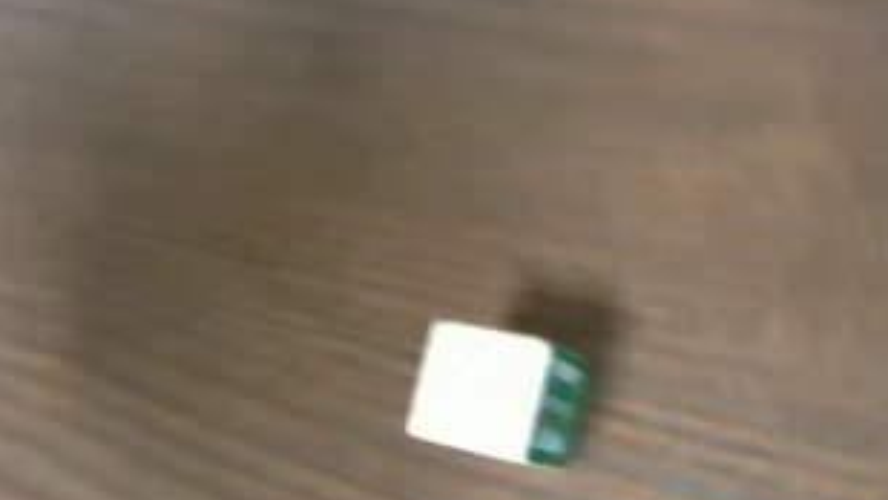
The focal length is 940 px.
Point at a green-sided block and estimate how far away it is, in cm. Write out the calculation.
Location: (504, 383)
Endpoints: (420, 375), (585, 414)
Span in the image = √((585 - 420)² + (414 - 375)²) = 170 px
Real span ≈ 4.4 cm
Distance from the camera = focal length · real span / span in the image = 940 · 4.4 / 170 = 24.3 cm
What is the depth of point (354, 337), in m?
0.277
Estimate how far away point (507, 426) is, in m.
0.221
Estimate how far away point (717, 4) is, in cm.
25.7
